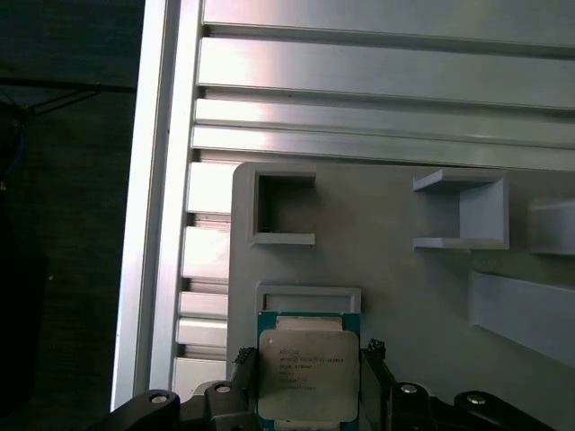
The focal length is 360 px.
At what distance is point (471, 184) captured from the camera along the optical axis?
0.601ft

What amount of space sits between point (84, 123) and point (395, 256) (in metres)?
1.155

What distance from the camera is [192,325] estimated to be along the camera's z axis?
8.52 inches

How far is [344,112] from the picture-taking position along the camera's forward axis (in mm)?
221

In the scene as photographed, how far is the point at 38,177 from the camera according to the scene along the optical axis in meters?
1.080

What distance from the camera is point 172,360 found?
0.216 meters

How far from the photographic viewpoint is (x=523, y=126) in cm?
21.8

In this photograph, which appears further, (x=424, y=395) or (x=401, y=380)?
(x=401, y=380)

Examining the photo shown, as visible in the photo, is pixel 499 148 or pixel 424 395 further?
pixel 499 148

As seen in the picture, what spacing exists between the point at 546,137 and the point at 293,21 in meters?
0.173

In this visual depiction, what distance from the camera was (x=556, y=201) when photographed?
0.210 metres

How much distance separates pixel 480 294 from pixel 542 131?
0.110m

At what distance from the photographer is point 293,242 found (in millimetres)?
172

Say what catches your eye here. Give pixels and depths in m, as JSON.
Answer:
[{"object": "cpu", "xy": [307, 372], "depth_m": 0.151}, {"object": "grey fixture tray", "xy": [395, 297], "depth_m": 0.209}]

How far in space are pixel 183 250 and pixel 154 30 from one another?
14.0cm

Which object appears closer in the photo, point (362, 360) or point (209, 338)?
point (362, 360)

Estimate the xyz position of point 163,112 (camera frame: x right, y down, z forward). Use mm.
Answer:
(-78, -68, 224)

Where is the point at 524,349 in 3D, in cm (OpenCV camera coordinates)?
(14.0, 7.6, 20.7)
